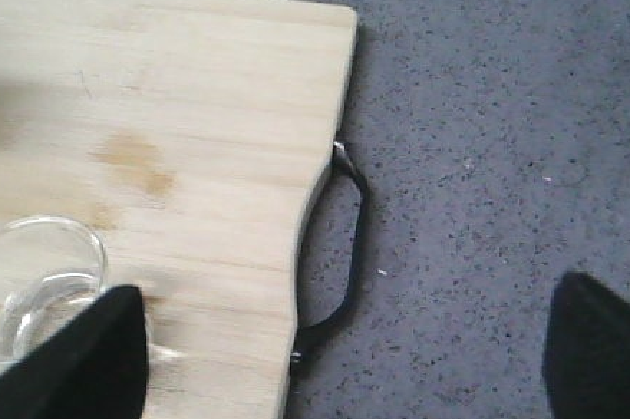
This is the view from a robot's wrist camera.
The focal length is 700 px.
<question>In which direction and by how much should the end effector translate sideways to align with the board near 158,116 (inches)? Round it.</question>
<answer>Should be 4 inches to the left.</answer>
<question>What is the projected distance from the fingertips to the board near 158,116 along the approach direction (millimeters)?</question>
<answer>Approx. 219 millimeters.</answer>
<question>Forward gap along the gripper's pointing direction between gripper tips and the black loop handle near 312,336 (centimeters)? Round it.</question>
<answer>Around 13 centimeters forward.</answer>
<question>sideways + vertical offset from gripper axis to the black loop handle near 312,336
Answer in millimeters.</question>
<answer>Move the gripper 15 millimeters to the left and 100 millimeters down.</answer>
